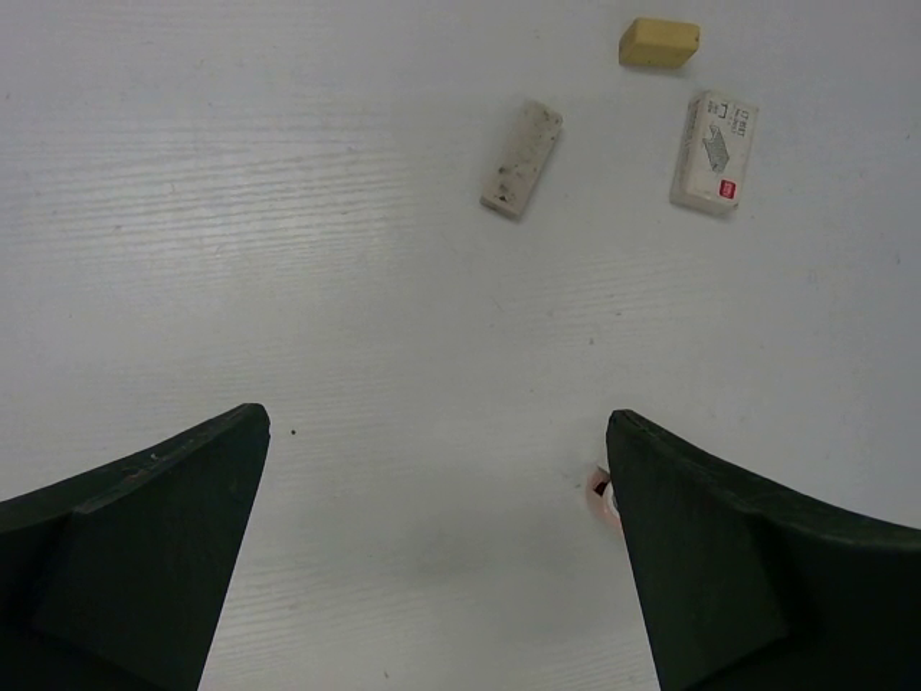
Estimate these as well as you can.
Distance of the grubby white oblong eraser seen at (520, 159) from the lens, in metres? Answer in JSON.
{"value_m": 0.267}

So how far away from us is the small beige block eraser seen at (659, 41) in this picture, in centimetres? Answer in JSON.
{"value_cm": 26.5}

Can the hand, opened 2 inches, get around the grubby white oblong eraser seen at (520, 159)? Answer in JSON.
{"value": true}

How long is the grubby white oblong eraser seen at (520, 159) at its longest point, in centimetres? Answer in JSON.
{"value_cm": 5.6}

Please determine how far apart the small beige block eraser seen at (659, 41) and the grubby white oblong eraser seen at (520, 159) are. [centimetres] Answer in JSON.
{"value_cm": 8.7}

